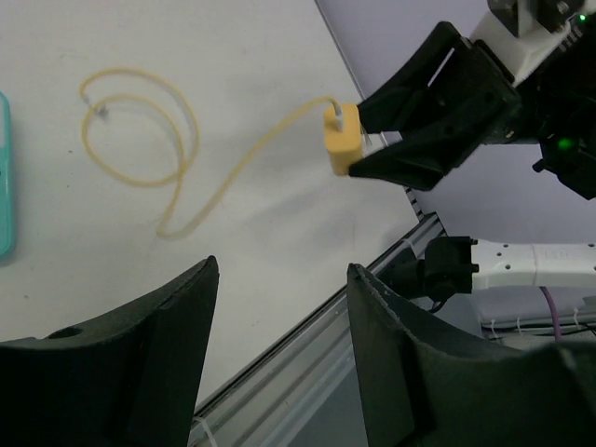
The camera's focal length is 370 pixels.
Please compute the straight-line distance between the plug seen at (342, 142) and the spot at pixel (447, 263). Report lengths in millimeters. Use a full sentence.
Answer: The distance of the plug seen at (342, 142) from the spot at pixel (447, 263) is about 344mm.
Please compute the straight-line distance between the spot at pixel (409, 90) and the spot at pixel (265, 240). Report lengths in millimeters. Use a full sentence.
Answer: The distance of the spot at pixel (409, 90) from the spot at pixel (265, 240) is about 265mm.
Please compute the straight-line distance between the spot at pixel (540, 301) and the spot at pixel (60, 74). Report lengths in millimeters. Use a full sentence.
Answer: The distance of the spot at pixel (540, 301) from the spot at pixel (60, 74) is about 925mm.
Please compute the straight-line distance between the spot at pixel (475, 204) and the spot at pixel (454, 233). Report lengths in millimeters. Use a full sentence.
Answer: The distance of the spot at pixel (475, 204) from the spot at pixel (454, 233) is about 86mm.
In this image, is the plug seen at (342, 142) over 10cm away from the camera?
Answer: yes
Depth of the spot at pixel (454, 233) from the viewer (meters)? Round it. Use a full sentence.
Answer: From where the picture was taken, the spot at pixel (454, 233) is about 0.85m away.
